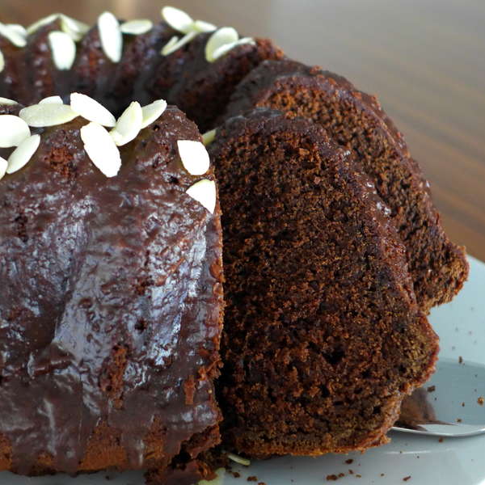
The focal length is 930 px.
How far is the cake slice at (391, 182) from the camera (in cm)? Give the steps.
Endpoints: (254, 70), (467, 279)
True size ≈ 10.2 cm
Size in pixels = √((467 - 254)² + (279 - 70)²) = 298 px
Distance = focal length × true size / size in pixels = 930 × 10.2 / 298 = 31.8 cm
